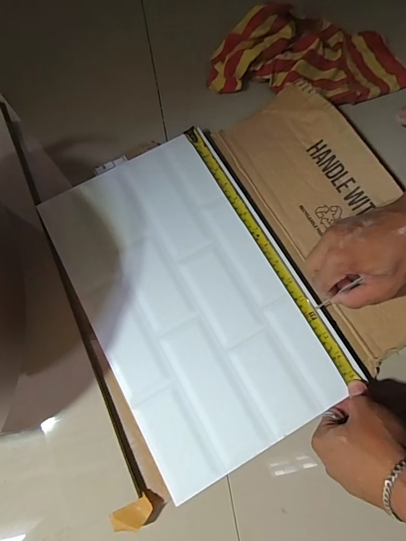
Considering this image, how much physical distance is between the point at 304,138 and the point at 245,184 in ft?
0.349

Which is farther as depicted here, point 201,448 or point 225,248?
point 225,248

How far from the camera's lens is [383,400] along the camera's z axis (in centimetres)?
38.6

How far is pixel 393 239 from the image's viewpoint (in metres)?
0.303

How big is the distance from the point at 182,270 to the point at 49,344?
193mm

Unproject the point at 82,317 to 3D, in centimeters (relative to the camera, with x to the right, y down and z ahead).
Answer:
(-14.9, 5.9, 41.0)

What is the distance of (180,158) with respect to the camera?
17.89 inches

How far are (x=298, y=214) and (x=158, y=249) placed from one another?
0.642 ft

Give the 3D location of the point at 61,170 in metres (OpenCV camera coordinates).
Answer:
(-0.204, -0.144, 0.477)

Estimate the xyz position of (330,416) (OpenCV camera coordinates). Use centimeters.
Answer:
(13.8, 15.8, 35.9)

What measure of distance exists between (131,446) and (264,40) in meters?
0.565

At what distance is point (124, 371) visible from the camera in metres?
0.384

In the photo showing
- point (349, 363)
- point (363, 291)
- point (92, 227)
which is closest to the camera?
point (363, 291)

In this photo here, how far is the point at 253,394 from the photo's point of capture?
1.238ft

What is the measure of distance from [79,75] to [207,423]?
115.5 centimetres

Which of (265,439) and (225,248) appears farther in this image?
(225,248)

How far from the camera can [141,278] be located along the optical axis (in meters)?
0.414

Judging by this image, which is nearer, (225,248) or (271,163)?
(225,248)

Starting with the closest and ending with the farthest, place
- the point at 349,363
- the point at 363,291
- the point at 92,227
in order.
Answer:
the point at 363,291
the point at 349,363
the point at 92,227

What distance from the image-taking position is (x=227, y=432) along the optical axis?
36.5 cm

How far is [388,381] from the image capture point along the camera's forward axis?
15.66 inches

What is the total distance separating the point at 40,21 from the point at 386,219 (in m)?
1.488

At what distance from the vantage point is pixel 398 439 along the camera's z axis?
0.278m
